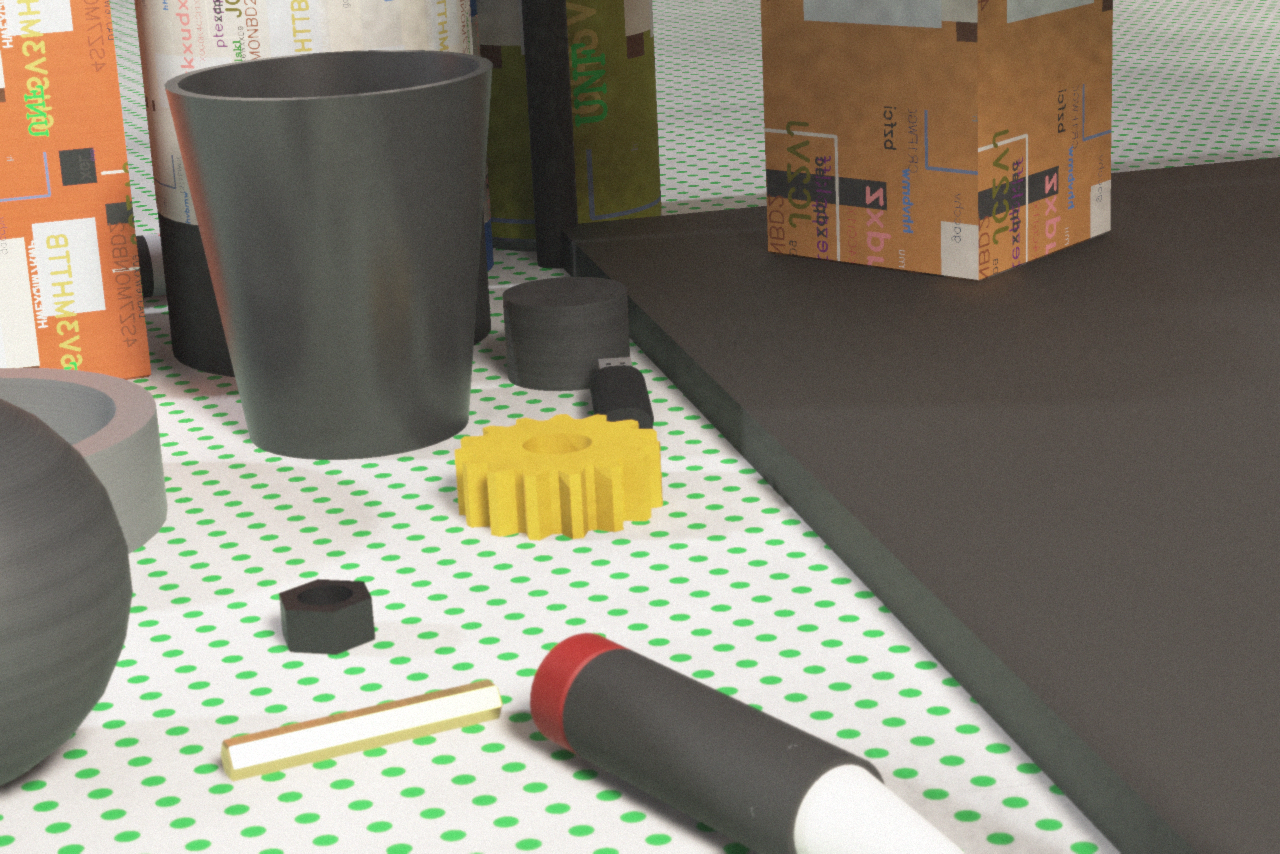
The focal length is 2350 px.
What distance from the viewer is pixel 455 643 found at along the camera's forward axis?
0.430m

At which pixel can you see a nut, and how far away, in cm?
(327,616), 42.5 cm

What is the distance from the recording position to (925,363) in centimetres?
55.2

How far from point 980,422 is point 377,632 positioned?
5.72 inches

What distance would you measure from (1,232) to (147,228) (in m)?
0.210

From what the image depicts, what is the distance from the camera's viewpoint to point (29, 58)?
0.587 meters

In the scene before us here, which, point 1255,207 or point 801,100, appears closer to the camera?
point 801,100

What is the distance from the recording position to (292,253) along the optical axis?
1.708 ft

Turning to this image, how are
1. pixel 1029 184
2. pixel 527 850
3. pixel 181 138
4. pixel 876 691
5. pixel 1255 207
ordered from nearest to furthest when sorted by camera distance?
pixel 527 850 < pixel 876 691 < pixel 181 138 < pixel 1029 184 < pixel 1255 207

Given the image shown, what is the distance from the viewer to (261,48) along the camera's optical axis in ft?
1.917

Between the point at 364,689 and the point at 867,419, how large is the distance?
0.148m

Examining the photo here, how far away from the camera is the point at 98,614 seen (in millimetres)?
362

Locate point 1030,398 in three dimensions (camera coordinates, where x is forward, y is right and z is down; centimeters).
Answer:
(52.1, 8.7, -0.6)

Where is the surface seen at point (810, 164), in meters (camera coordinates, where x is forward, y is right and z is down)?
(0.652, 0.047, -0.073)

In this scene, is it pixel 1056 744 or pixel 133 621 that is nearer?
pixel 1056 744

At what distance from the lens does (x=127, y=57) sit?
1.236m

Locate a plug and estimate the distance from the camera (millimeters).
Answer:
[621,392], 547 millimeters

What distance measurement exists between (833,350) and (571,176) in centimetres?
17.0

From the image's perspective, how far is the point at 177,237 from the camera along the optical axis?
2.017ft
